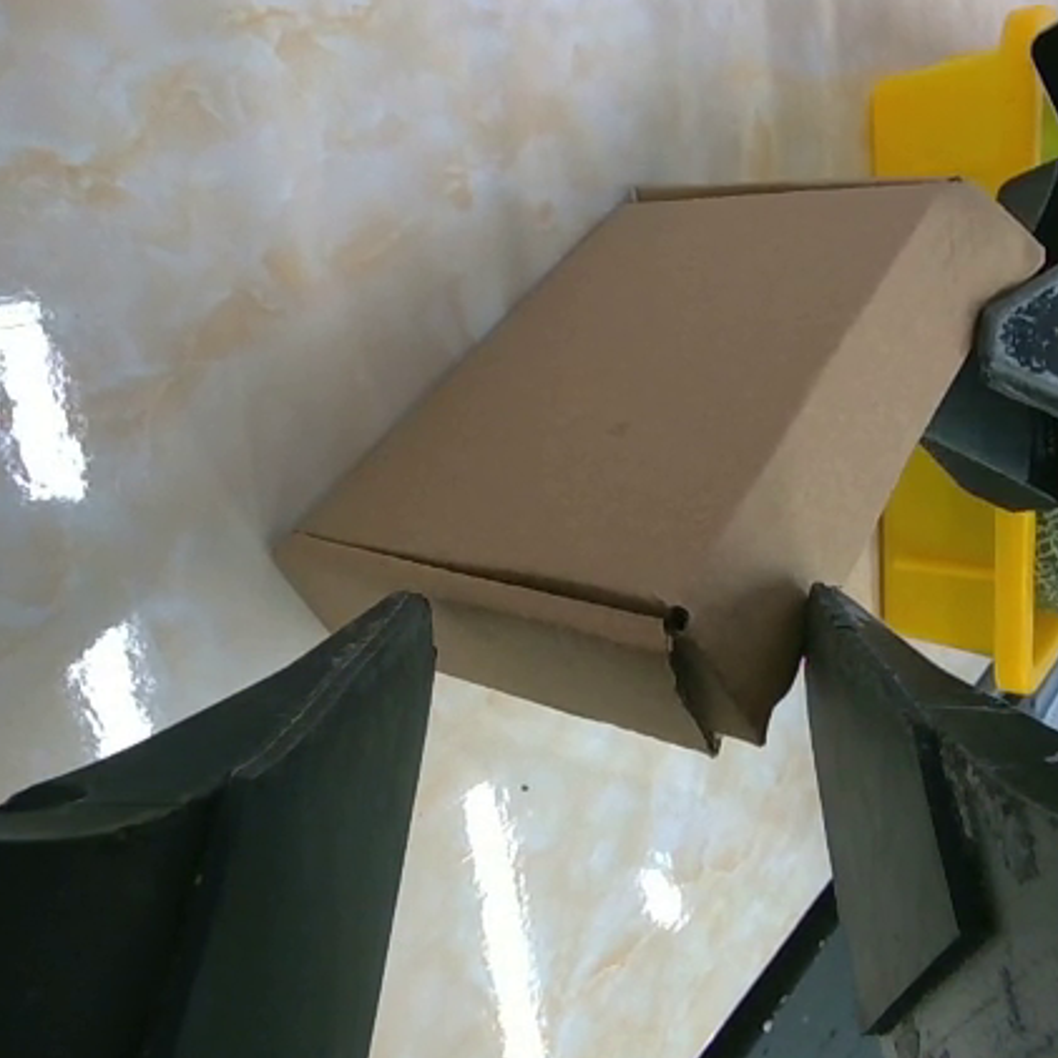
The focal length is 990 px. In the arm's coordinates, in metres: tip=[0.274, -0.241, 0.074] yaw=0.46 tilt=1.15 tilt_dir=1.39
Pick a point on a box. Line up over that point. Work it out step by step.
Box: at (674, 443)
Spot straight below the gripper: (612, 615)
Offset right in the image: about 0.013 m
Offset up in the image: about 0.027 m
Image right, in the arm's axes = (cos(yaw), sin(yaw)) = (cos(0.46), sin(0.46)) = (0.896, 0.444)
Image up, in the arm's axes = (-sin(yaw), cos(yaw)) = (-0.444, 0.896)
Move = offset right * image right + offset up * image up = 0.013 * (0.896, 0.444) + 0.027 * (-0.444, 0.896) = (0.000, 0.030) m
New position = tip + move = (0.274, -0.241) + (0.000, 0.030) = (0.274, -0.211) m
Distance to move = sqrt(0.000^2 + 0.030^2) = 0.030 m
Lined up already (within 0.02 m)? 0.030 >= 0.02, so no
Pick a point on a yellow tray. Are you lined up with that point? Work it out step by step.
Yellow tray: at (971, 116)
Spot straight below the gripper: (612, 615)
Offset right in the image: about 0.230 m
Offset up in the image: about 0.138 m
Image right, in the arm's axes = (cos(yaw), sin(yaw)) = (cos(0.46), sin(0.46)) = (0.896, 0.444)
Image up, in the arm's axes = (-sin(yaw), cos(yaw)) = (-0.444, 0.896)
Move = offset right * image right + offset up * image up = 0.230 * (0.896, 0.444) + 0.138 * (-0.444, 0.896) = (0.145, 0.226) m
New position = tip + move = (0.274, -0.241) + (0.145, 0.226) = (0.419, -0.015) m
Distance to move = sqrt(0.145^2 + 0.226^2) = 0.269 m
Lined up (within 0.02 m)? 0.269 >= 0.02, so no
